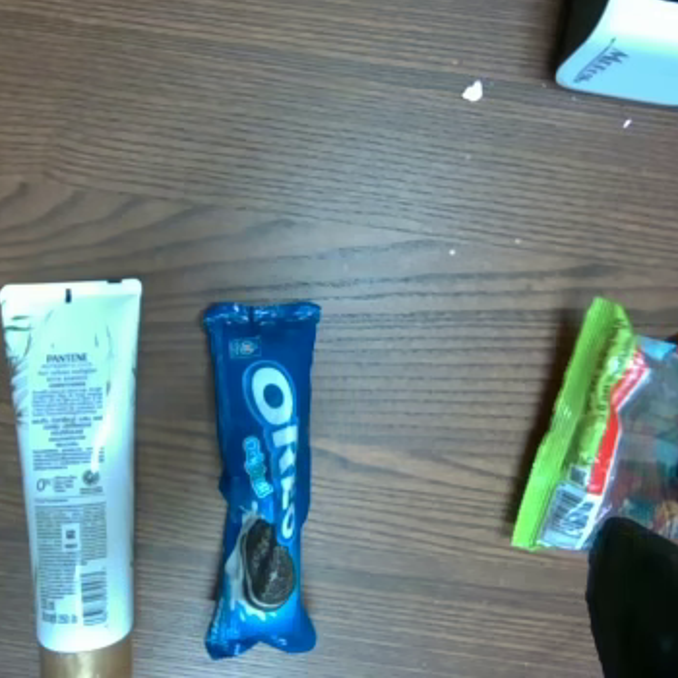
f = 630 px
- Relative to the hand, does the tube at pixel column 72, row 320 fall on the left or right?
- The tube at pixel column 72, row 320? left.
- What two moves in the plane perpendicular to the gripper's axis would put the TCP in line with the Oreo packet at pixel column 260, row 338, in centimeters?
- Move 0.5 centimeters to the right and 7.5 centimeters down.
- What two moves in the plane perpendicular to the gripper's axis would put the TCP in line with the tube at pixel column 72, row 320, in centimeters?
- To center the tube at pixel column 72, row 320 on the tool axis, the gripper moves 9.5 centimeters to the left and 7.1 centimeters down.
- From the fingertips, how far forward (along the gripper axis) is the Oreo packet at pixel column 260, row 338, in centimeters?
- I'd say 22.3 centimeters.
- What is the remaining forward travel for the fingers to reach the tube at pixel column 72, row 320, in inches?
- Something like 9.3 inches.
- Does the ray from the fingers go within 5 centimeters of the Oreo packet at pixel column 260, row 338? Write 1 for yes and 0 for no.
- 0
